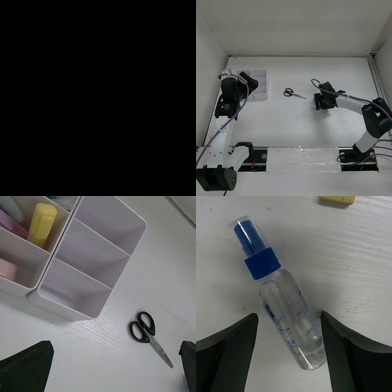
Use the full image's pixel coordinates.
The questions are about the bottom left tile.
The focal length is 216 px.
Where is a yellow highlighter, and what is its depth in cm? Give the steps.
Position in the image: (42, 224)
Edge pixels: (34, 244), (48, 203)
Apparent size = sqrt((48 - 34)^2 + (244 - 203)^2) = 43 px
Physical size: about 5.2 cm
Depth = focal length * physical size / apparent size = 216 * 5.2 / 43 = 26.1 cm
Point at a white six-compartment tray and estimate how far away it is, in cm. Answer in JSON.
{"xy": [65, 308], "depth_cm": 30.0}
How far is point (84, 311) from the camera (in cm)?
36.2
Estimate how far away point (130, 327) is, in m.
0.436
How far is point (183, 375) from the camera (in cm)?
52.3
